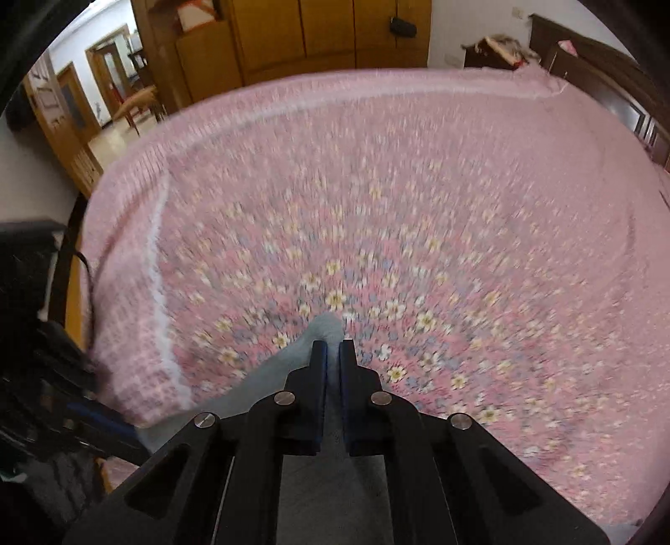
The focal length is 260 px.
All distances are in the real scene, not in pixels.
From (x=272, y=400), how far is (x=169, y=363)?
11.1 cm

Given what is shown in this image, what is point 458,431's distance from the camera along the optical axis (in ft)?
0.206

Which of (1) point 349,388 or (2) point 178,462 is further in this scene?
(1) point 349,388

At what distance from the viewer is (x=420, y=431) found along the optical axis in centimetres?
6.3

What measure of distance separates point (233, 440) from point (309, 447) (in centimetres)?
2.4

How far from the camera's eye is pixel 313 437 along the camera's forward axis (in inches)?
2.74

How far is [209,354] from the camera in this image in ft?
0.467

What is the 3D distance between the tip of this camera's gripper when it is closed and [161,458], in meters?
0.097

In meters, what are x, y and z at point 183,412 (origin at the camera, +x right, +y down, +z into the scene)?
(-0.098, 0.086, 0.131)

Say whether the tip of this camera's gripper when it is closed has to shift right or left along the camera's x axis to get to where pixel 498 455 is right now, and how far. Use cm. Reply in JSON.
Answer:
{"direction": "right", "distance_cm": 4.7}

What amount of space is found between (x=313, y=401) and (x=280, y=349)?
0.063m

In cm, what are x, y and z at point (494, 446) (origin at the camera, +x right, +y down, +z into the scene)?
(4.8, 5.0, 5.4)

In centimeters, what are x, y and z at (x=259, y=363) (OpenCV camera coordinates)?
(-4.3, 4.9, 13.9)

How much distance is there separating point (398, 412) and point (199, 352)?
0.418ft

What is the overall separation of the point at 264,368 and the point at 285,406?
6.7 centimetres

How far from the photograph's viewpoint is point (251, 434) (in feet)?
0.201

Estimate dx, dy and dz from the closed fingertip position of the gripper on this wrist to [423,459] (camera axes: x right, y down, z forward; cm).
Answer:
(2.2, 1.1, -7.6)

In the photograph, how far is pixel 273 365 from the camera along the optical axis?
13.7 centimetres

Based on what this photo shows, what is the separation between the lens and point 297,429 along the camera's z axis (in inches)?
2.79

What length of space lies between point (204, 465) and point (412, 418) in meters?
0.063

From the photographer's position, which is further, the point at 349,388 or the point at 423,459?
the point at 349,388

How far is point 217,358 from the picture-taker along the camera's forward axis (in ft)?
0.465

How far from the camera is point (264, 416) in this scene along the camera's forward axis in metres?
0.070
